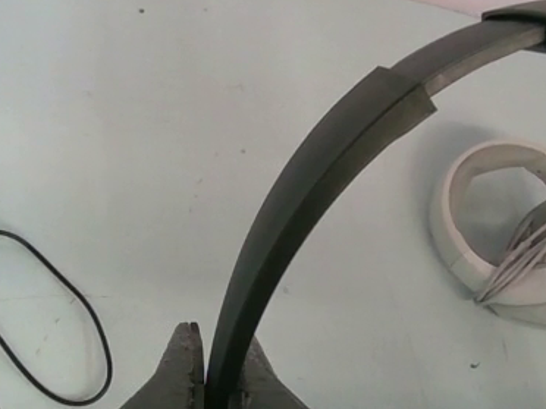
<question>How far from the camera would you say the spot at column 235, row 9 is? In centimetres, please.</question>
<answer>66.4 cm</answer>
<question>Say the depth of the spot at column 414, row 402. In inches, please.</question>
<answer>21.5 in</answer>
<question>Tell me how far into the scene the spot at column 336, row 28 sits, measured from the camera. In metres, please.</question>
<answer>0.720 m</answer>
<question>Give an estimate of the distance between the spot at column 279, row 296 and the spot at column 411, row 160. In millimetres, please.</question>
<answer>236 mm</answer>
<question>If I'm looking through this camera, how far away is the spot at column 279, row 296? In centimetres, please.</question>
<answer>53.3 cm</answer>
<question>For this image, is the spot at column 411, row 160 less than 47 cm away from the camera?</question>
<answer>no</answer>
